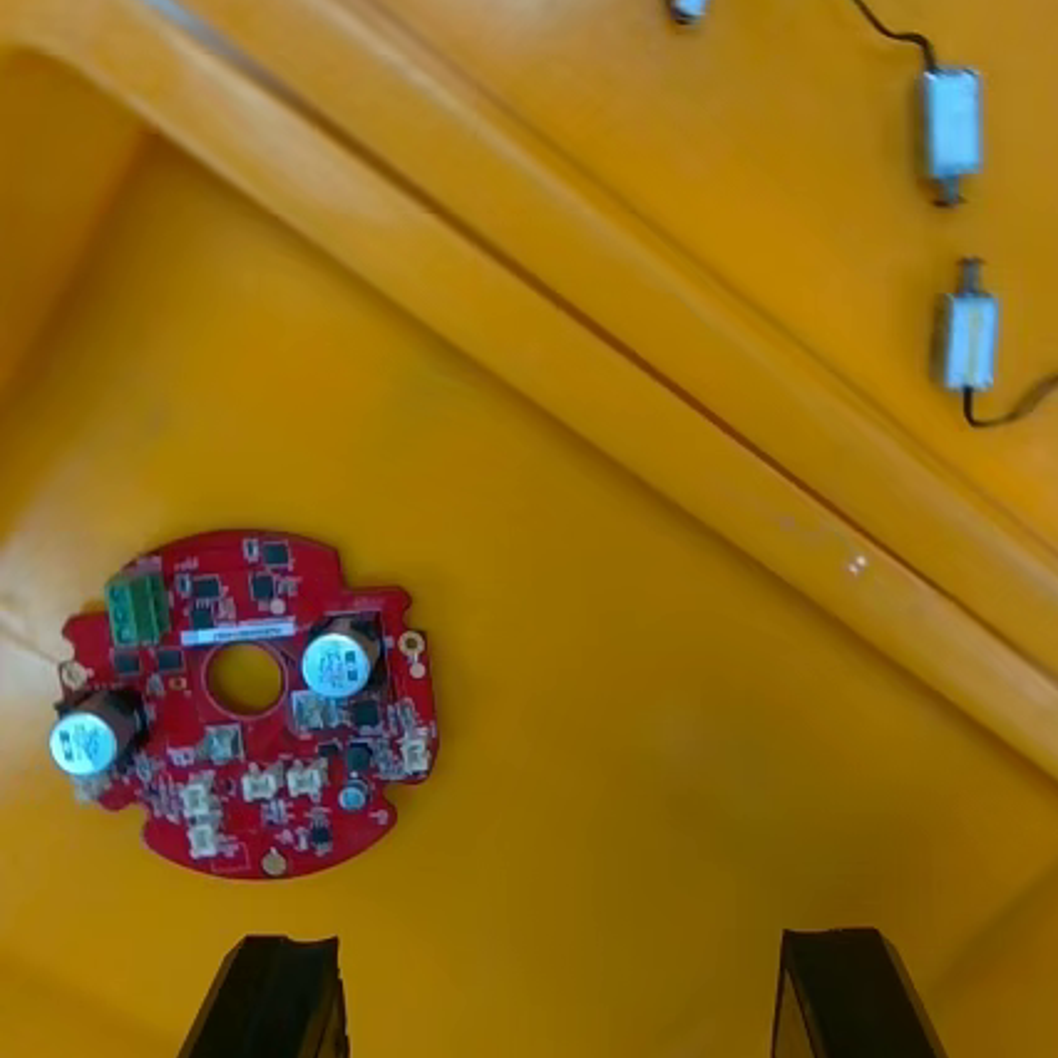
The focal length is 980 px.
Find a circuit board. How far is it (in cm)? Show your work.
Position in the image: (247, 733)
Edges: (64, 682), (436, 727)
Size in the image = √((436 − 64)² + (727 − 682)²) = 375 px
Physical size ≈ 9.3 cm
Depth = focal length × physical size / size in the image = 980 × 9.3 / 375 = 24.3 cm
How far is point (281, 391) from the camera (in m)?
0.226
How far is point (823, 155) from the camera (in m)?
0.214
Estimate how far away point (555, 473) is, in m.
0.235
